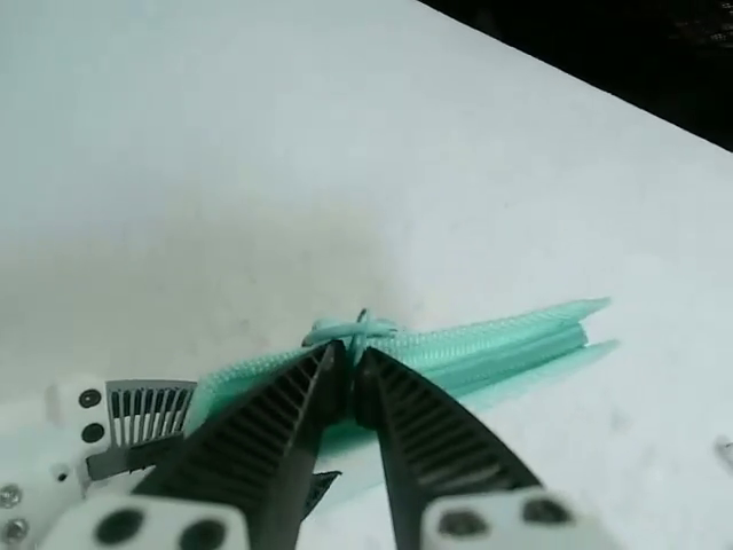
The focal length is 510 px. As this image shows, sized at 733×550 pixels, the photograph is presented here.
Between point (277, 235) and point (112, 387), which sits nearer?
point (112, 387)

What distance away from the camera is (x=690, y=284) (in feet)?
1.224

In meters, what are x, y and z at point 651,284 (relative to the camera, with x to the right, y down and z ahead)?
(0.195, 0.007, 0.371)

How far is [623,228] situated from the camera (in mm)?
384

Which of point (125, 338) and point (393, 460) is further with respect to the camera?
point (125, 338)

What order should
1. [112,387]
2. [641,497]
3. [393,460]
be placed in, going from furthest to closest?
[641,497]
[112,387]
[393,460]

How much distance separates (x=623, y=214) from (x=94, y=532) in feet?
1.291

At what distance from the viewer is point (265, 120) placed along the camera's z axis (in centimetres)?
39.6

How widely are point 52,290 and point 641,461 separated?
1.314 ft

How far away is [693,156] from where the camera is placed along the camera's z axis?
1.341 feet

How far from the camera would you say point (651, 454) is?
13.15 inches

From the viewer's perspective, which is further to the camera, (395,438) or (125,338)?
(125,338)

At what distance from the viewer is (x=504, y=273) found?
14.43 inches

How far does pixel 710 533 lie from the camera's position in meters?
0.319

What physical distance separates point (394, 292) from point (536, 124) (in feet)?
0.595

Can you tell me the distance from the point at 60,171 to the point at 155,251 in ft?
0.315

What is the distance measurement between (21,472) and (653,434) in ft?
1.125

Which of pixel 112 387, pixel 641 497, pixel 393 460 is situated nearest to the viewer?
pixel 393 460

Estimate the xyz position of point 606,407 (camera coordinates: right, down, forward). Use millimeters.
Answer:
(150, 87, 341)

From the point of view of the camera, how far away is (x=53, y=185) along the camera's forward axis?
0.368 metres

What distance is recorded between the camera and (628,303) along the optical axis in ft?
1.198

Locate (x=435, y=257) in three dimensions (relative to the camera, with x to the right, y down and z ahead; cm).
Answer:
(4.0, -1.3, 36.7)

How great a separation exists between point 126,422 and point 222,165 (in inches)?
10.03
